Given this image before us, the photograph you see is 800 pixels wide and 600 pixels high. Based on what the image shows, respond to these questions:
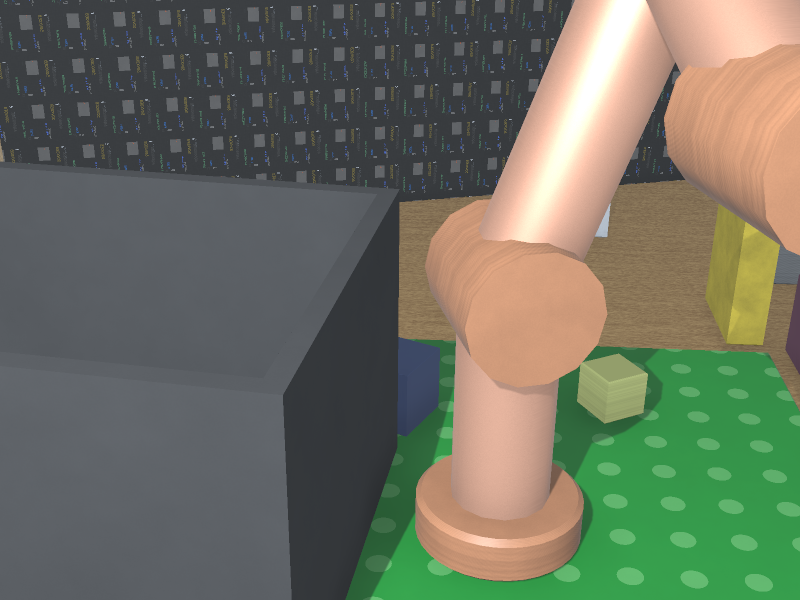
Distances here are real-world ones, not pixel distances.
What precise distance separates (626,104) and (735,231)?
8.313 ft

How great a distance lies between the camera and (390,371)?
2.590 feet

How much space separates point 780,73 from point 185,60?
3.445 metres

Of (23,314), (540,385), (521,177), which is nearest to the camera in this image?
(521,177)

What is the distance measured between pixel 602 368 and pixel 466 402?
0.796 feet

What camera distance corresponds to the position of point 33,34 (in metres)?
3.549

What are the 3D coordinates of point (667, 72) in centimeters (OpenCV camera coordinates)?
(15.5, -13.2, 61.1)

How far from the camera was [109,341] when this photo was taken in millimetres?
846

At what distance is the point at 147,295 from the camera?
2.695 ft

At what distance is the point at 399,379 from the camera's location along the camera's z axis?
85.0cm

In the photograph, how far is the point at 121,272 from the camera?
0.817 m

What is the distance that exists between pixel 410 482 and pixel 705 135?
1.316ft

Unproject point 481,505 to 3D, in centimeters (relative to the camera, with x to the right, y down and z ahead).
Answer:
(5.5, 13.8, 71.1)

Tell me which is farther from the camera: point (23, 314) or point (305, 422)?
point (23, 314)

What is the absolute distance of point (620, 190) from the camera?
4.285 meters

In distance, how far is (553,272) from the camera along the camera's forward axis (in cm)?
62.2

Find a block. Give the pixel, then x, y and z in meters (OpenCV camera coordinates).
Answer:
[612,388], at (0.176, 0.073, 0.876)

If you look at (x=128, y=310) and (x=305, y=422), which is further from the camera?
(x=128, y=310)
